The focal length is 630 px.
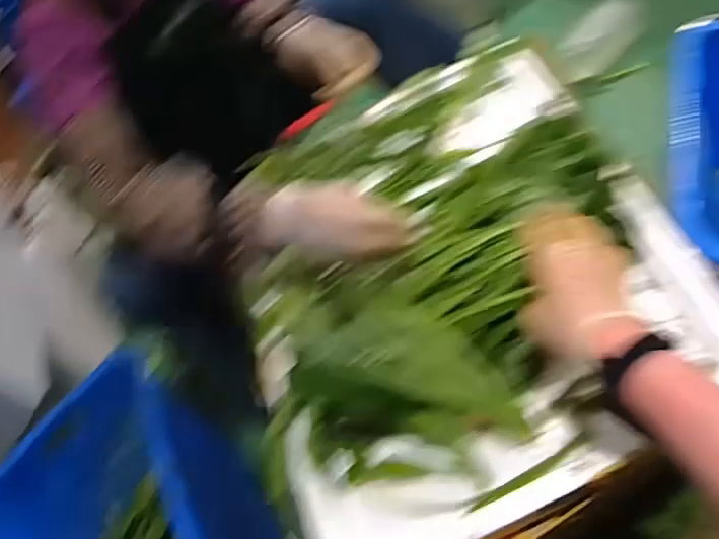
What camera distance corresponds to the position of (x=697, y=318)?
509 mm

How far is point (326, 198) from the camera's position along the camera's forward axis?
0.632 meters

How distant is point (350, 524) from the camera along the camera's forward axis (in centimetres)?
55.9

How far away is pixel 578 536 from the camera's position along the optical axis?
0.794m

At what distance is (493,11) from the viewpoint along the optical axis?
58.44 inches

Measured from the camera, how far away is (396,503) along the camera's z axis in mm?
564

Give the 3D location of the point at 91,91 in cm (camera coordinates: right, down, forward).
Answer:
(-34.7, -21.9, 70.9)

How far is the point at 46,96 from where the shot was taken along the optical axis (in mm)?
717

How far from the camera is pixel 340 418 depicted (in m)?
0.616

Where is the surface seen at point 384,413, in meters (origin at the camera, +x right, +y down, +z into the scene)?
(0.021, 0.133, 0.573)

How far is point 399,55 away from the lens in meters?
1.363
